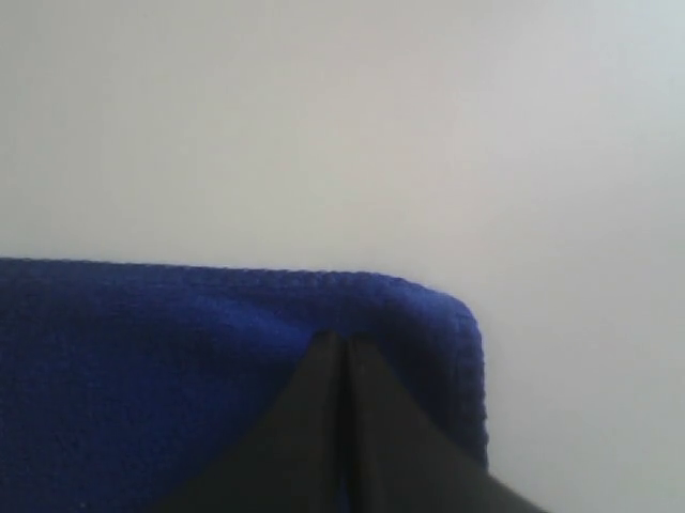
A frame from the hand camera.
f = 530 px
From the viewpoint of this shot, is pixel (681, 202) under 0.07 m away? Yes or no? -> No.
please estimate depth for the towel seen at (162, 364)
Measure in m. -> It's roughly 0.128 m from the lens.
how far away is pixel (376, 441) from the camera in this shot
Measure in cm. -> It's about 7.5 cm away.
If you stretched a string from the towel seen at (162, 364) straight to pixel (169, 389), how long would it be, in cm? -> approx 0.6 cm
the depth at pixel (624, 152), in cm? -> The camera is 14.7 cm from pixel (624, 152).
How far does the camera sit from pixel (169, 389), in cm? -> About 12.7 cm from the camera.
